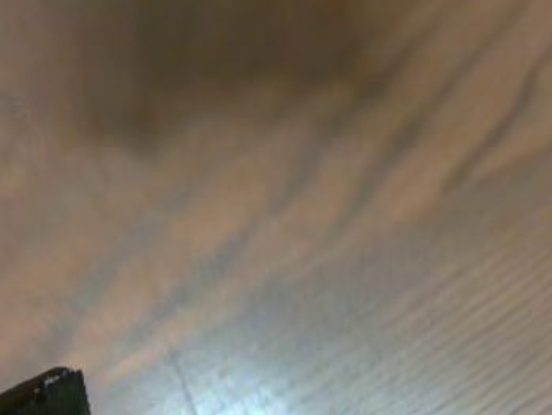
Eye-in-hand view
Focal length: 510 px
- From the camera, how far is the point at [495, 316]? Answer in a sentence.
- The depth of the point at [495, 316] is 18.2 centimeters.
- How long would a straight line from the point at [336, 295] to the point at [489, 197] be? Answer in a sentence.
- A straight line from the point at [336, 295] to the point at [489, 197] would be 6.6 centimeters long.
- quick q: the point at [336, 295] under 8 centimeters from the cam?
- no
